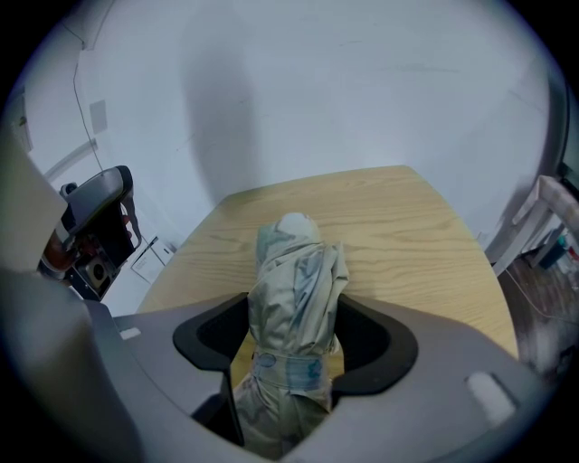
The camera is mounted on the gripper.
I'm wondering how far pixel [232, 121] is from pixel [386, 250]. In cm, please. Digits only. 44.3
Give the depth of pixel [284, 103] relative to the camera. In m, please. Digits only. 0.247
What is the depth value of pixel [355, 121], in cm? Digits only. 24.2
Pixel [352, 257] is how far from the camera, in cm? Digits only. 15.0
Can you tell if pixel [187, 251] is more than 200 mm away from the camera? yep
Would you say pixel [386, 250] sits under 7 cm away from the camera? nope
